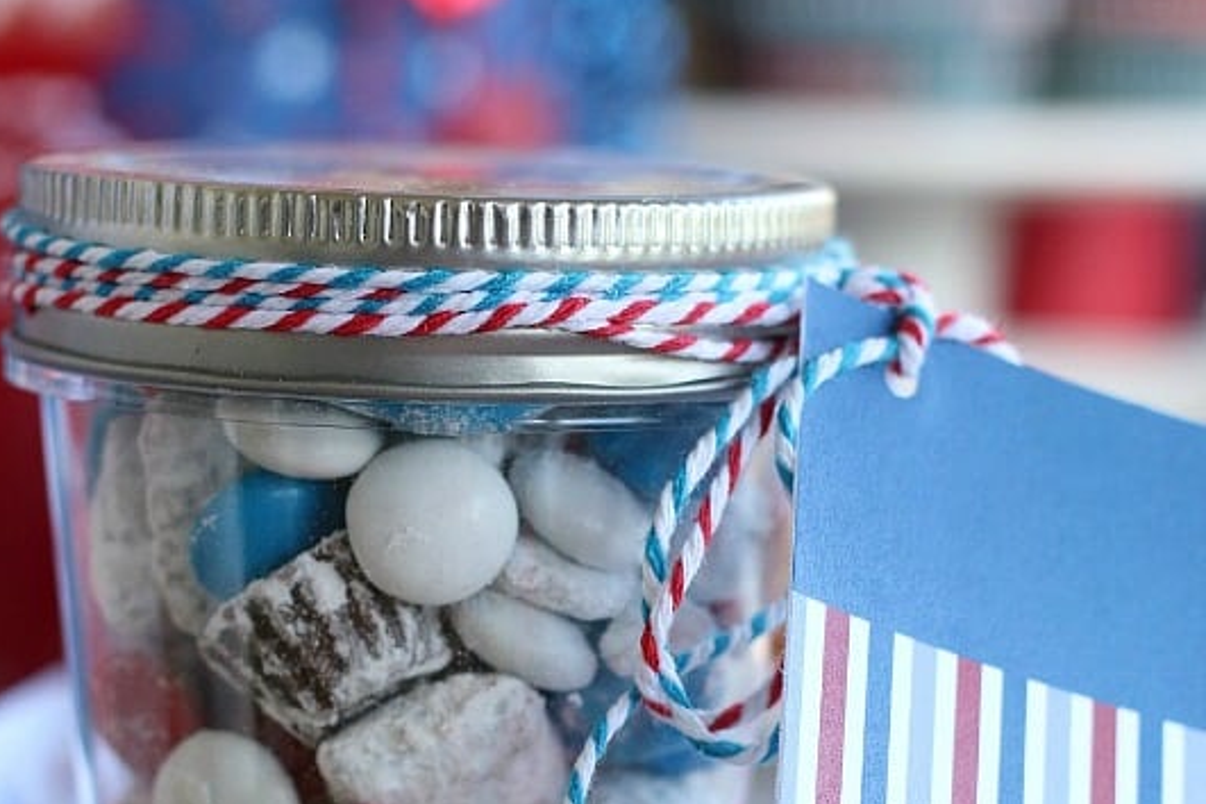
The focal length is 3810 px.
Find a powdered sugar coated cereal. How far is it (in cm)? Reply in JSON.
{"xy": [450, 757], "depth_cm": 33.0}
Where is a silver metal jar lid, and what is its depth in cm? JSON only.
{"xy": [405, 239], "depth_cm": 32.1}
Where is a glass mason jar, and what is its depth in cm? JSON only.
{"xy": [380, 532], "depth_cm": 32.5}
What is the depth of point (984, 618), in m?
0.328
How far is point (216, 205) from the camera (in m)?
0.325
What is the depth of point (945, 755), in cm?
32.2
